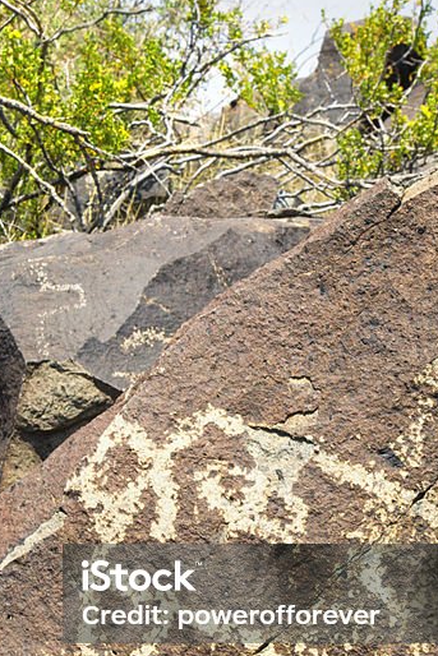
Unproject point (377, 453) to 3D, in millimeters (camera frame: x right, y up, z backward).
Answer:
(265, -211, -2382)

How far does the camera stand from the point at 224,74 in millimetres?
6716

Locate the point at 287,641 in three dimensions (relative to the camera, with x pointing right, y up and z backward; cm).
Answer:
(11, -51, -232)

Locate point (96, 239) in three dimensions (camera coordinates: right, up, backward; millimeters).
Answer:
(-372, 269, -4303)

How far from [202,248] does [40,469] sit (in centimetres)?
161

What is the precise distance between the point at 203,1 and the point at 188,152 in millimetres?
1190

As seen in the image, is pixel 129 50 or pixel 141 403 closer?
pixel 141 403

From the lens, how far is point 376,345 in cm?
246

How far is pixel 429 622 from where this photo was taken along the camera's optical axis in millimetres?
2305

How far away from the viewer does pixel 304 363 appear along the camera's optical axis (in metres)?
2.47

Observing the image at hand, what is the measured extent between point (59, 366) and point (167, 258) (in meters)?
0.49

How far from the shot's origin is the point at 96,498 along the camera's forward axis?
7.85 ft

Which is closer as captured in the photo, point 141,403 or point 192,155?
point 141,403

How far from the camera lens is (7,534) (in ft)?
8.09

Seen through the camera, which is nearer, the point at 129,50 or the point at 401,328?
the point at 401,328

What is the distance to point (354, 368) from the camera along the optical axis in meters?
2.45

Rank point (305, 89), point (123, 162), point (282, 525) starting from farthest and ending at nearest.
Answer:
point (305, 89), point (123, 162), point (282, 525)

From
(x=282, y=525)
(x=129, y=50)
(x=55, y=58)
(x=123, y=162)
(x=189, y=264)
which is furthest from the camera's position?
(x=55, y=58)

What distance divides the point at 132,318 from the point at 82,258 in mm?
332

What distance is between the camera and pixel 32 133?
6395 mm

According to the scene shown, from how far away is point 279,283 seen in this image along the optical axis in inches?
101

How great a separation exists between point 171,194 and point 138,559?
4.95m

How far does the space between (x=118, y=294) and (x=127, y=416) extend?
5.14 ft
